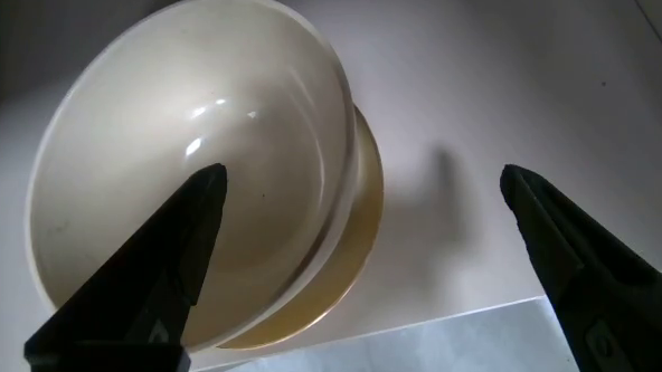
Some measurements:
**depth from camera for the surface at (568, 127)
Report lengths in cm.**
The surface at (568, 127) appears at a camera distance of 18.2 centimeters.

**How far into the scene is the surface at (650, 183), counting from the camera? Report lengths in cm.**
The surface at (650, 183) lies at roughly 16.8 centimeters from the camera.

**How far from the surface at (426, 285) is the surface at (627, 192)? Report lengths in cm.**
From the surface at (627, 192) to the surface at (426, 285) it is 10.5 centimeters.

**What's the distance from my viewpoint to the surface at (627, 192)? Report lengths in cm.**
The surface at (627, 192) sits 17.0 centimeters from the camera.

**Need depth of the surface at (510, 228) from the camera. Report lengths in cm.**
In camera coordinates, the surface at (510, 228) has a depth of 18.1 centimeters.

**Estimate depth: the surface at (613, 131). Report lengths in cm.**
From where the picture was taken, the surface at (613, 131) is about 17.6 centimeters away.

